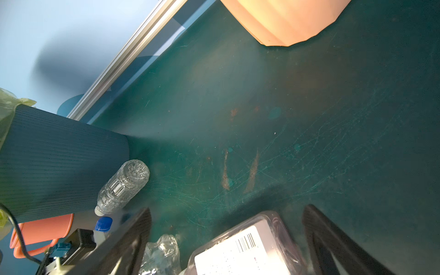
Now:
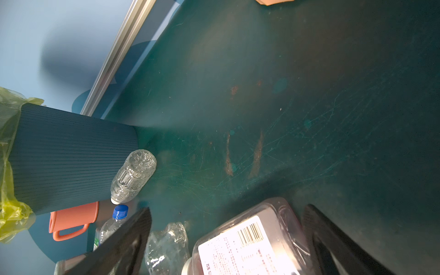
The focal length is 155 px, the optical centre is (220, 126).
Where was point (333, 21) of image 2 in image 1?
[318, 68]
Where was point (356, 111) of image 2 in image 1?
[335, 141]
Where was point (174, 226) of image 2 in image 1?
[166, 239]
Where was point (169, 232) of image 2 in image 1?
[160, 245]
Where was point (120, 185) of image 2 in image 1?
[109, 195]
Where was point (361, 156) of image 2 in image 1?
[339, 177]
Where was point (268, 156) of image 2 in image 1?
[262, 174]
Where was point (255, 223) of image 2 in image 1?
[252, 233]
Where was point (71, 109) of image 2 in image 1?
[57, 111]
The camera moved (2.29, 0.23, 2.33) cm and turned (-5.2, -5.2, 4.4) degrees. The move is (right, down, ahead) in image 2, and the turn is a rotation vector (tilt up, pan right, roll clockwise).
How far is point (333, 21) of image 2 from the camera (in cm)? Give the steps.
Match in image 1: (318, 68)
Lens distortion: small, but non-square pixels can throw off triangulation
Depth by eye ≈ 15.8 cm
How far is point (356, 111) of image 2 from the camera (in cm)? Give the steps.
Match in image 1: (335, 141)
Lens distortion: small
Without the rotation = (335, 141) rotated by (5.2, 5.2, -4.4) degrees = (358, 117)
Shift in y = 117 − 111 = 6 px, too small to triangulate
Depth by eye ≈ 13.6 cm
